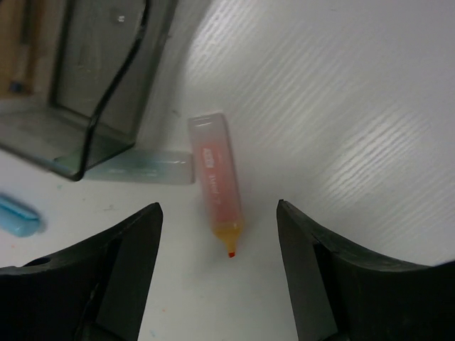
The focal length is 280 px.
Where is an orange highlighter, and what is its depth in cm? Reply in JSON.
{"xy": [209, 135], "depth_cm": 18.9}
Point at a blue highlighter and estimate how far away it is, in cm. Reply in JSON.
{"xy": [19, 220], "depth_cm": 21.6}
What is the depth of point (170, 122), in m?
0.19
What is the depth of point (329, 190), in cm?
19.2
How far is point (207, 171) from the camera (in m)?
0.19
